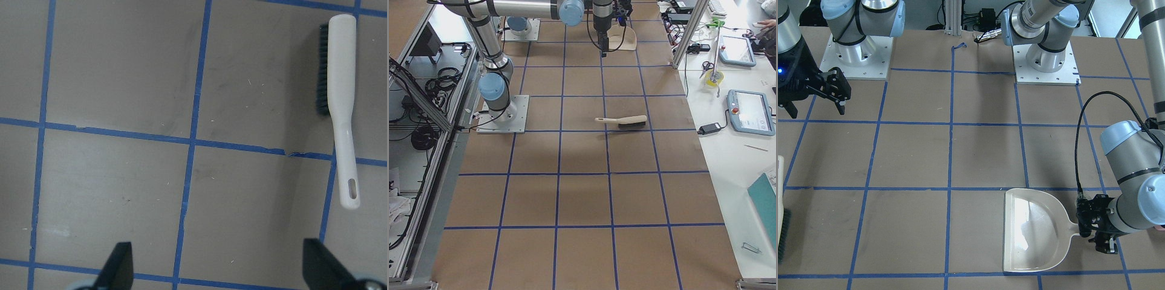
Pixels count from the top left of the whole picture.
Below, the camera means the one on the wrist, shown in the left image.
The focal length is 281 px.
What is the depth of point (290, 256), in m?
0.480
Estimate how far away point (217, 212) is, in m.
0.470
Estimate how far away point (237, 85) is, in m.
0.452
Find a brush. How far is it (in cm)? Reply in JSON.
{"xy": [340, 91], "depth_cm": 40.1}
